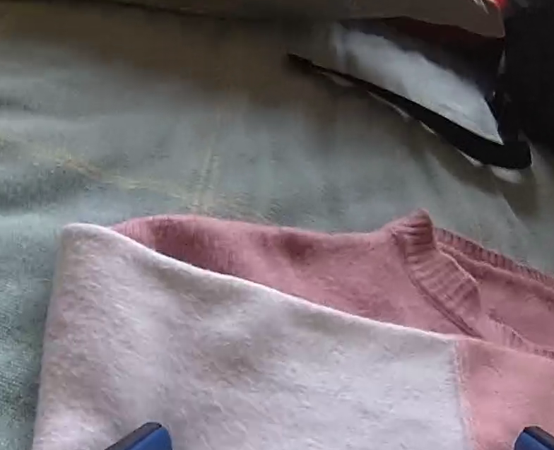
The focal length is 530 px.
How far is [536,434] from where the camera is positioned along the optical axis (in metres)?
0.11

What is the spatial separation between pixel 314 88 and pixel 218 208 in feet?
0.49

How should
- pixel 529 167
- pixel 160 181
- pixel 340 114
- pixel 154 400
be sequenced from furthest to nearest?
pixel 529 167 → pixel 340 114 → pixel 160 181 → pixel 154 400

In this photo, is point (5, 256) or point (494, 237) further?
point (494, 237)

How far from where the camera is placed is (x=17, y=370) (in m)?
0.15

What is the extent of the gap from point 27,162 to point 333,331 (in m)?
0.15

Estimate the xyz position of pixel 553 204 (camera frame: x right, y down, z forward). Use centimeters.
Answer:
(21.3, -2.2, 37.1)

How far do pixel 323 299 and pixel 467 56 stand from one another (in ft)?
1.40

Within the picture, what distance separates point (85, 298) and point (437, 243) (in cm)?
17.5

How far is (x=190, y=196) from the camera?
23.2 cm

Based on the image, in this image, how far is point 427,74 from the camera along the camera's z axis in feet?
1.47

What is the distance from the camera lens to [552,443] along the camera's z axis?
0.10m

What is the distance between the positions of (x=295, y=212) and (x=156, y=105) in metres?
0.10

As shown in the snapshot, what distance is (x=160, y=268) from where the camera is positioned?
0.18 meters

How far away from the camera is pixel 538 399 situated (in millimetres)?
191

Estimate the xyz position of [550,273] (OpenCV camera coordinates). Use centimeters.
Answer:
(17.0, 2.7, 29.7)

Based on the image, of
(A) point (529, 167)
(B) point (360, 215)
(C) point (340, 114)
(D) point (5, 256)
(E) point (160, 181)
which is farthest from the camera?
(A) point (529, 167)

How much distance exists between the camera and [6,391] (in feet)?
0.46

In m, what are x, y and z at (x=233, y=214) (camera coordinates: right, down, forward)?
(-0.019, -0.005, 0.233)

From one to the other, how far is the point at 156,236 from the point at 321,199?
0.10m

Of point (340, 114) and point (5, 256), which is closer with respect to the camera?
point (5, 256)

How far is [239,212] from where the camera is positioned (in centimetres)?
23.5

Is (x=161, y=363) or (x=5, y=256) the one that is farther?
(x=5, y=256)
